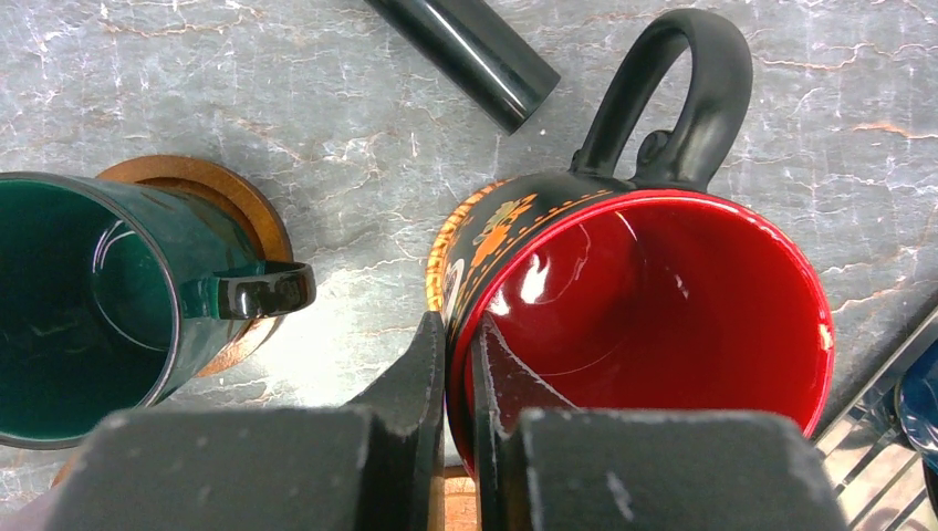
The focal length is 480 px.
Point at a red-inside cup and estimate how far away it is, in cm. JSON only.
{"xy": [656, 304], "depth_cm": 18.2}
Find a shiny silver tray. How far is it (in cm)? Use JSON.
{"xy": [871, 464], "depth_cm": 27.7}
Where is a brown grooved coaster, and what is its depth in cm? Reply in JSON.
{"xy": [180, 174], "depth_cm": 22.3}
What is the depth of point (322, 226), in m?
0.241
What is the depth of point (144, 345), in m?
0.225
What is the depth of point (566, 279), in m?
0.192
